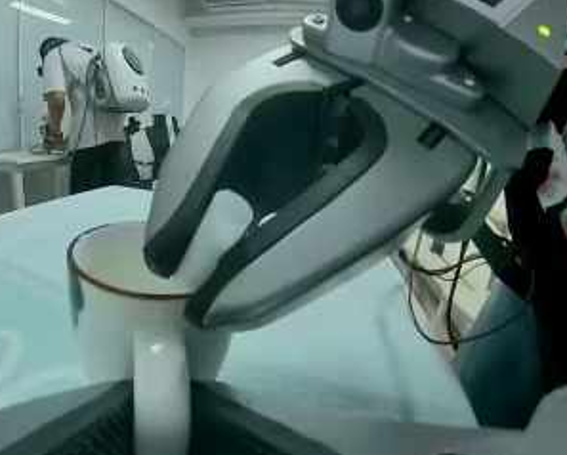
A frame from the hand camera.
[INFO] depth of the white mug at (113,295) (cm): 7.5
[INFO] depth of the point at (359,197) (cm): 10.5
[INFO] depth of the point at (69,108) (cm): 120.7
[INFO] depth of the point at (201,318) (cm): 8.7
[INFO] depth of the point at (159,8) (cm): 308.2
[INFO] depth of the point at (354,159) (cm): 11.4
